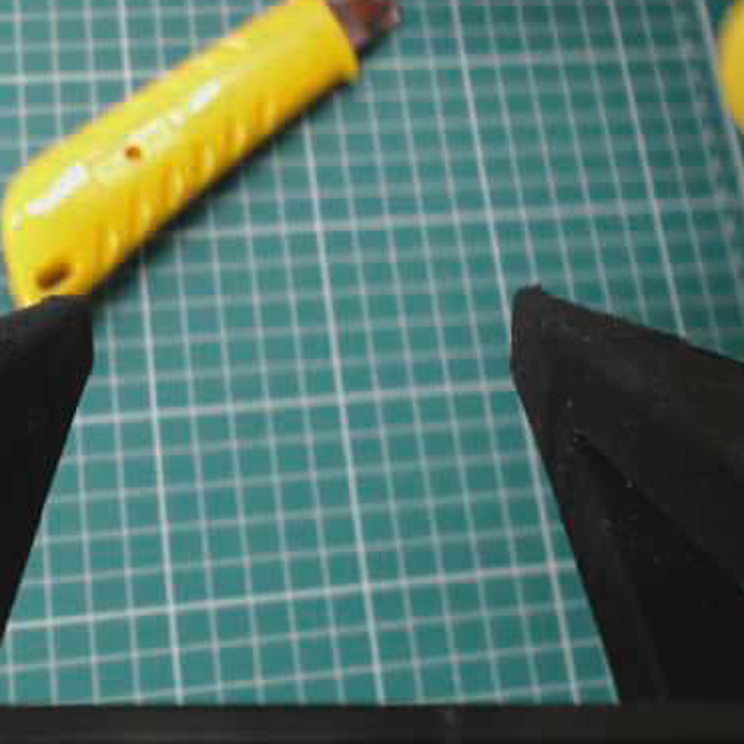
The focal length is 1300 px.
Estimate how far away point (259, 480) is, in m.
0.33
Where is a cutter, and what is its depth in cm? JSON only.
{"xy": [175, 143], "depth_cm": 33.6}
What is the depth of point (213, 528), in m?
0.33
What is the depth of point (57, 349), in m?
0.14
